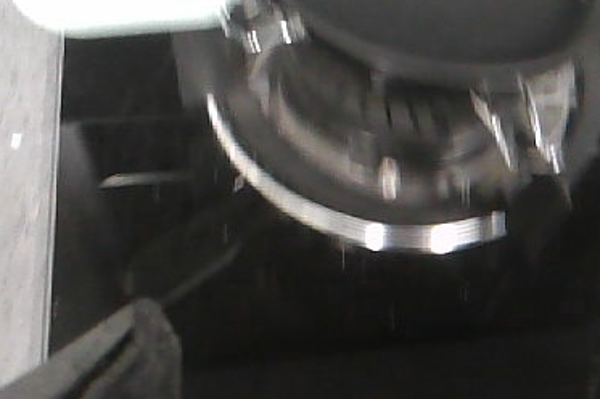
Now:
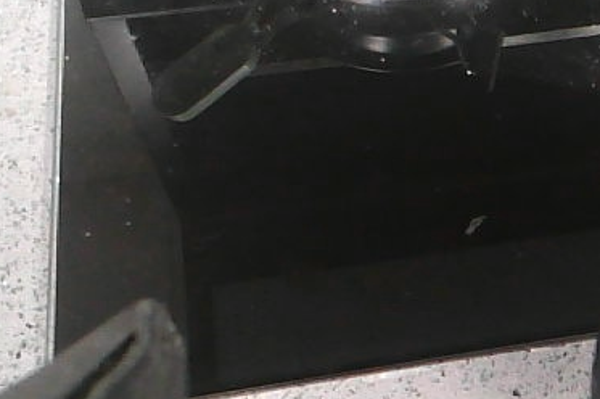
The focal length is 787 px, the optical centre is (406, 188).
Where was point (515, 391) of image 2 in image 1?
out of view
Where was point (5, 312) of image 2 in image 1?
out of view
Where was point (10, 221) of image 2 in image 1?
out of view
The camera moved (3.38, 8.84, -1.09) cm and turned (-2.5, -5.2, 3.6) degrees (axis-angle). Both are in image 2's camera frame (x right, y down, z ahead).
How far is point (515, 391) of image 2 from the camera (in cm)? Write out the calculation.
In image 1: out of view, so can't triangulate
Depth ≈ 26.0 cm
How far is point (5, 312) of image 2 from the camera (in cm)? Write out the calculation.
In image 1: out of view, so can't triangulate
Depth ≈ 26.6 cm
